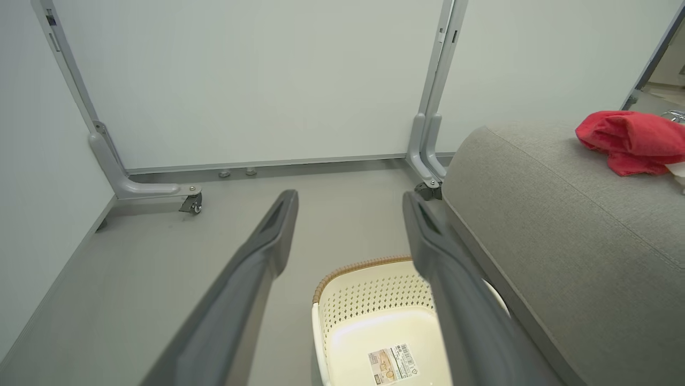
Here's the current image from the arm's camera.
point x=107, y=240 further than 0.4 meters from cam Yes
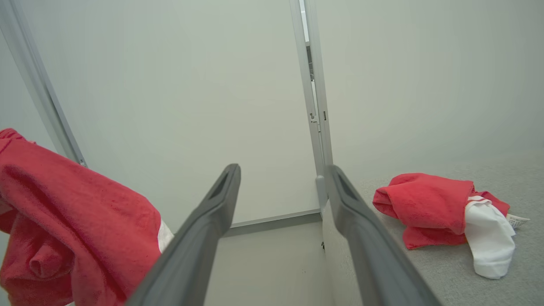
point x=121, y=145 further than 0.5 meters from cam Yes
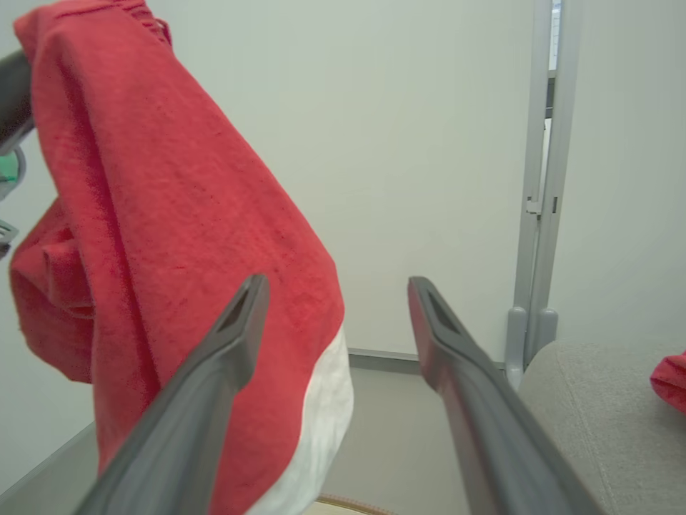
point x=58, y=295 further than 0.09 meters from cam Yes
